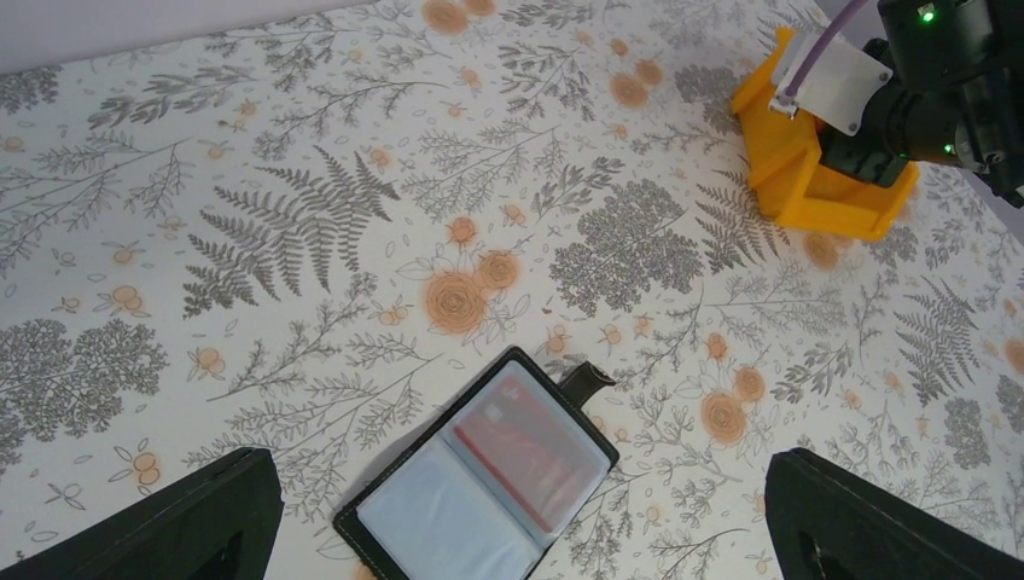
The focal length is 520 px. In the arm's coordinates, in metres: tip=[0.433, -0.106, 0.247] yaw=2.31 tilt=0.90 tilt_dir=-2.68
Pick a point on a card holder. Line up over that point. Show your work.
Card holder: pixel (467, 508)
Where the gripper would land: (399, 506)
Offset right in the picture ~ 0.040 m
Offset up in the picture ~ -0.001 m
Picture right, in the arm's axes = (cos(yaw), sin(yaw)) = (cos(2.31), sin(2.31)) = (-0.674, 0.739)
Picture up, in the arm's axes = (-sin(yaw), cos(yaw)) = (-0.739, -0.674)
Move = offset right * picture right + offset up * picture up = 0.040 * (-0.674, 0.739) + (-0.001) * (-0.739, -0.674) = (-0.026, 0.030) m
Goal = tip + move = (0.433, -0.106) + (-0.026, 0.030) = (0.407, -0.076) m
Length of the move = sqrt((-0.026)**2 + 0.030**2) = 0.040 m
Lined up to begin with (within 0.02 m)? 0.040 >= 0.02, so no
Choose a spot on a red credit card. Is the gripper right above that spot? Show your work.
Red credit card: pixel (535, 456)
Where the gripper would land: (399, 506)
Offset right in the picture ~ 0.082 m
Offset up in the picture ~ 0.029 m
Picture right, in the arm's axes = (cos(yaw), sin(yaw)) = (cos(2.31), sin(2.31)) = (-0.674, 0.739)
Picture up, in the arm's axes = (-sin(yaw), cos(yaw)) = (-0.739, -0.674)
Move = offset right * picture right + offset up * picture up = 0.082 * (-0.674, 0.739) + 0.029 * (-0.739, -0.674) = (-0.077, 0.041) m
Goal = tip + move = (0.433, -0.106) + (-0.077, 0.041) = (0.356, -0.065) m
Length of the move = sqrt((-0.077)**2 + 0.041**2) = 0.087 m
Lined up (within 0.02 m)? 0.087 >= 0.02, so no
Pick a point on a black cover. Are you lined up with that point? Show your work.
Black cover: pixel (585, 381)
Where the gripper would land: (399, 506)
Offset right in the picture ~ 0.120 m
Offset up in the picture ~ 0.080 m
Picture right, in the arm's axes = (cos(yaw), sin(yaw)) = (cos(2.31), sin(2.31)) = (-0.674, 0.739)
Picture up, in the arm's axes = (-sin(yaw), cos(yaw)) = (-0.739, -0.674)
Move = offset right * picture right + offset up * picture up = 0.120 * (-0.674, 0.739) + 0.080 * (-0.739, -0.674) = (-0.140, 0.035) m
Goal = tip + move = (0.433, -0.106) + (-0.140, 0.035) = (0.293, -0.071) m
Length of the move = sqrt((-0.140)**2 + 0.035**2) = 0.144 m
Lined up (within 0.02 m)? 0.144 >= 0.02, so no
